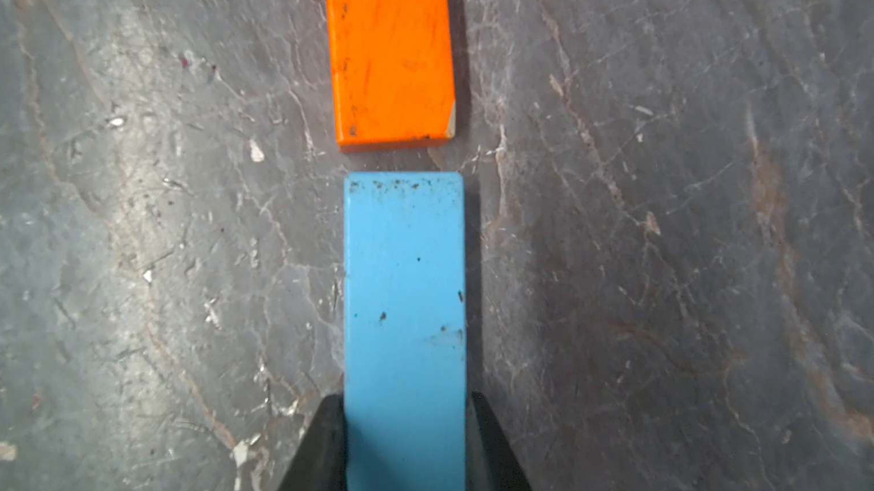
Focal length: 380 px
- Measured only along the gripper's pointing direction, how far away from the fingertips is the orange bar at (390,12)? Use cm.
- About 3.9 cm.
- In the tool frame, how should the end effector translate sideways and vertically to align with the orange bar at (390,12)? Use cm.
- Left by 0.5 cm, up by 8.6 cm.
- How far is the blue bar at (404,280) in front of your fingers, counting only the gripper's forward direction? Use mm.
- About 10 mm.
